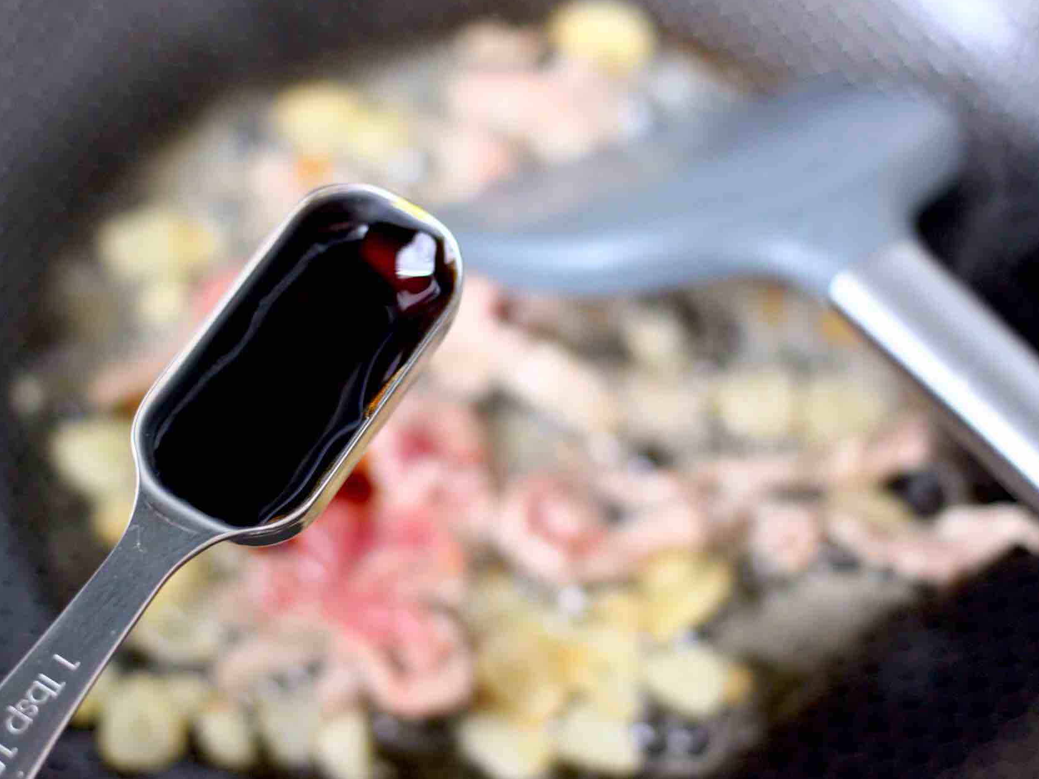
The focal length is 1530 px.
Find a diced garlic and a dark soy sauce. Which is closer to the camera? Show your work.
Diced garlic: at (155, 243), depth: about 28.9 cm
Dark soy sauce: at (299, 360), depth: about 20.2 cm
Compare the depths: 20.2 < 28.9
Closer: dark soy sauce
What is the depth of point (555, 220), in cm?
26.5
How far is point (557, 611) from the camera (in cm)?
26.2
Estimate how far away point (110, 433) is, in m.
0.272
